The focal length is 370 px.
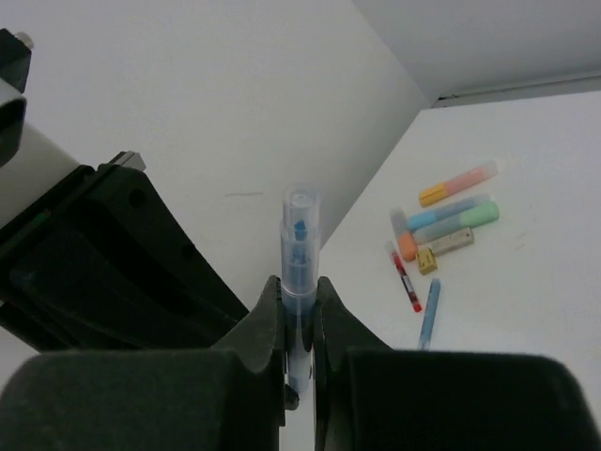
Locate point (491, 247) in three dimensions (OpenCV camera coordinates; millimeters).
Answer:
(222, 23, 436)

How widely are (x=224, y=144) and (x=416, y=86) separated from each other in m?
0.451

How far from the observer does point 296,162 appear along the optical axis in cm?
75.1

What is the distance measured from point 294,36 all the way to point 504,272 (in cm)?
55.8

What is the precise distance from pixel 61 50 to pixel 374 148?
23.31 inches

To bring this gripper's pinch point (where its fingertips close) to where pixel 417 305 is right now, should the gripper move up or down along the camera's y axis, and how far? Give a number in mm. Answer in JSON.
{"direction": "down", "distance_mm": 74}

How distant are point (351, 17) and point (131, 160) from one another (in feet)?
2.317

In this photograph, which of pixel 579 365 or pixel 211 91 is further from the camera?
pixel 211 91

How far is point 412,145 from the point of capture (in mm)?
692

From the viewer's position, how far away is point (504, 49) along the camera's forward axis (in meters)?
0.587

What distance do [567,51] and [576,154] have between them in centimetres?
20.2

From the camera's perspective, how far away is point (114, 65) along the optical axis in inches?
23.07

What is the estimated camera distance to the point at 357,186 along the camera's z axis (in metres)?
0.820

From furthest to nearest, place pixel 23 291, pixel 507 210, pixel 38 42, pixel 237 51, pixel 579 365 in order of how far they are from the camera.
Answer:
pixel 237 51
pixel 38 42
pixel 507 210
pixel 579 365
pixel 23 291

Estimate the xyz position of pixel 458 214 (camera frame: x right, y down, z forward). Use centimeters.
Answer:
(20.1, -1.7, 48.3)

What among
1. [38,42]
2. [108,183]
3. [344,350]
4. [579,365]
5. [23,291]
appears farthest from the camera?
[38,42]

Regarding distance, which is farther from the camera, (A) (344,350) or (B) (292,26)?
(B) (292,26)

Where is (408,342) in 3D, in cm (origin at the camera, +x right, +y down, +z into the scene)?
(12.5, 13.8, 44.4)

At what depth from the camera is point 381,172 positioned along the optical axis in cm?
71.5

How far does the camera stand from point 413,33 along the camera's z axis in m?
0.691

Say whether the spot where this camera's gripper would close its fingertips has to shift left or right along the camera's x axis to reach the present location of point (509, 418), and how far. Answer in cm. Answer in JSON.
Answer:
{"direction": "right", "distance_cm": 1.9}

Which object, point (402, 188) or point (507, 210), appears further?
point (402, 188)

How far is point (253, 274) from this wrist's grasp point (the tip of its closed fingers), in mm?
632

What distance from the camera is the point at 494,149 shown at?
0.526 metres

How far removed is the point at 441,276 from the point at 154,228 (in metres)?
0.398

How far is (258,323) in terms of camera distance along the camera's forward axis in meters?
0.095

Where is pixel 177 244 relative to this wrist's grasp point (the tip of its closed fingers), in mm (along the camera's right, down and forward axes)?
(-52, -16, 8)
